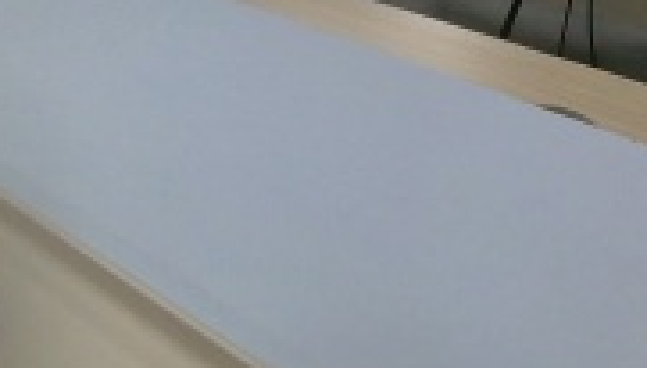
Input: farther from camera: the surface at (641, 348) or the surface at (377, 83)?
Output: The surface at (377, 83)
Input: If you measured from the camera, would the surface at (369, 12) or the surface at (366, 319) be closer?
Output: The surface at (366, 319)
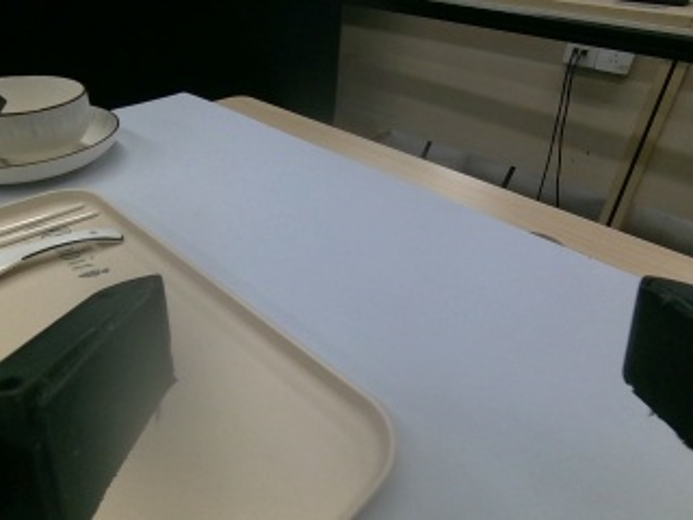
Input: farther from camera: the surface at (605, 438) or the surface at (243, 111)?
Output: The surface at (243, 111)
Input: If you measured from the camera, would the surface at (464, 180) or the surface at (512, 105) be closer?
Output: The surface at (464, 180)
